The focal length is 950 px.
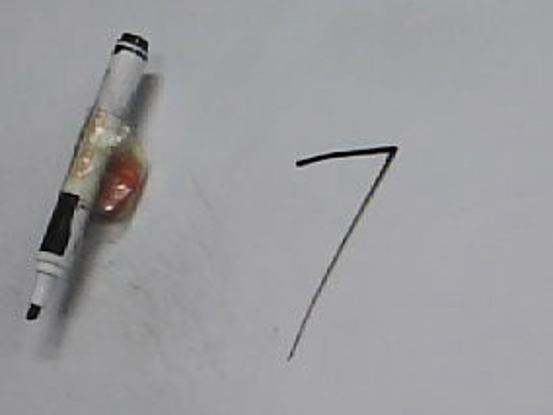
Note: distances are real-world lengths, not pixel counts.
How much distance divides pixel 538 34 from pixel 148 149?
186mm

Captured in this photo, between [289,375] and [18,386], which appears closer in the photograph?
[289,375]

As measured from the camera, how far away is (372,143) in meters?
0.397

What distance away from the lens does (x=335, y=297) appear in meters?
0.380

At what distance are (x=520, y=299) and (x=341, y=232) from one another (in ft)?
0.270

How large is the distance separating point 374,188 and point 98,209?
133mm

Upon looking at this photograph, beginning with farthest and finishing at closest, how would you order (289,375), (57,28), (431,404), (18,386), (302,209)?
(57,28), (18,386), (302,209), (289,375), (431,404)

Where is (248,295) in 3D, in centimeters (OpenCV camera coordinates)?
(-1.2, 3.7, 40.1)

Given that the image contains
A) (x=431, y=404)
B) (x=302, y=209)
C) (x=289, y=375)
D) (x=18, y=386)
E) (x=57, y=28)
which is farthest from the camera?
(x=57, y=28)

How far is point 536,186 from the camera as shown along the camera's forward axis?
355 millimetres

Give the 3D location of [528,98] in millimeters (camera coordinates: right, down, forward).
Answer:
(99, -43, 370)

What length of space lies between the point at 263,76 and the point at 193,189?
0.060m

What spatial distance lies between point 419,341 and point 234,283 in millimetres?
90

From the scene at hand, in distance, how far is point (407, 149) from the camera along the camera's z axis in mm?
388

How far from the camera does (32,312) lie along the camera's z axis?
16.65 inches

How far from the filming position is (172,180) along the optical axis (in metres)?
0.444

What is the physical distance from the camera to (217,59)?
456 mm

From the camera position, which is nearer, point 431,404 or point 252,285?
point 431,404

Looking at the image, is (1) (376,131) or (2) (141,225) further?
(2) (141,225)

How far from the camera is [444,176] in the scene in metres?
0.375

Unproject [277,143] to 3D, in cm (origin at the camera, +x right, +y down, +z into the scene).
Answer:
(0.1, -2.8, 42.2)

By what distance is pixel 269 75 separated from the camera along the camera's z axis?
438 mm

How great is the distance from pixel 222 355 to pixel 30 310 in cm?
8.9
